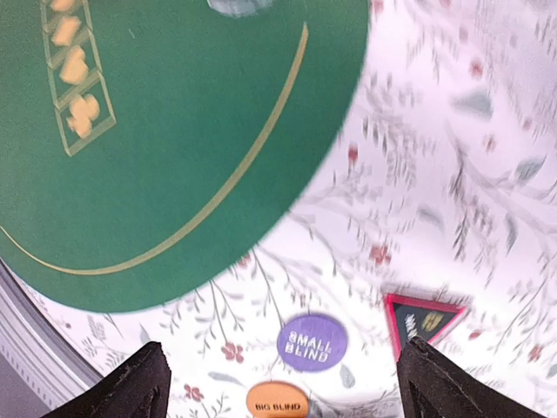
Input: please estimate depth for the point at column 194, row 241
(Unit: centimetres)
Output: 18.5 cm or so.
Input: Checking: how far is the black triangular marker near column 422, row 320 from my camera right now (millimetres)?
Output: Roughly 168 mm from the viewpoint.
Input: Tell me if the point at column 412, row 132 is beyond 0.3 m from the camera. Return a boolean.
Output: False
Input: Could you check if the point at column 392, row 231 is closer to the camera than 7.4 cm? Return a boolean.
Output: False
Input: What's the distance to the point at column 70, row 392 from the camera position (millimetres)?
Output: Close to 233 mm.
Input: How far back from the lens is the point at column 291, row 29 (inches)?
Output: 6.3 in from the camera.
